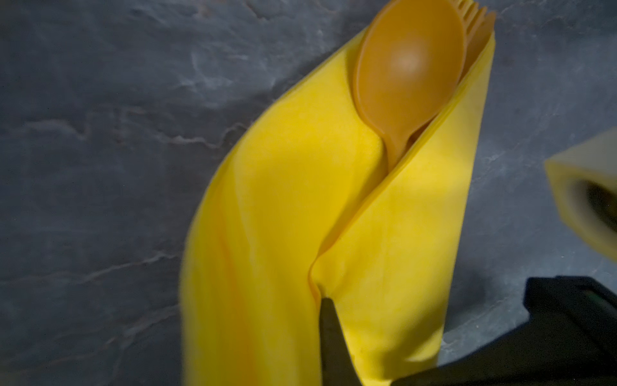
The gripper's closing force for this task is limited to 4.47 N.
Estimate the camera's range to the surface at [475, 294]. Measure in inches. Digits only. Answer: 5.7
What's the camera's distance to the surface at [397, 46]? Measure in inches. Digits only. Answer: 3.1
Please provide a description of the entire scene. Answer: A folded yellow napkin or cloth lies on a dark grey, marble-like surface, with an orange spoon and the tines of a fork protruding from its upper end. Dark gripper parts enter from the lower edge of the view. A blurred, pale yellow object is partly visible at the right edge.
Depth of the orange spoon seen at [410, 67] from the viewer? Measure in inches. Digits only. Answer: 3.2
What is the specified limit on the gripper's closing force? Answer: The closing force is limited to 4.47 N.
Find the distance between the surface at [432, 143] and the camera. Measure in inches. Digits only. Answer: 3.6
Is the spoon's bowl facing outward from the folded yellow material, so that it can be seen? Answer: Yes, the bowl of the spoon is visible above the fold.
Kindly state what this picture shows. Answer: The picture shows orange cutlery tucked into a folded yellow napkin or cloth on a dark, veined surface, with part of a black gripper in view.
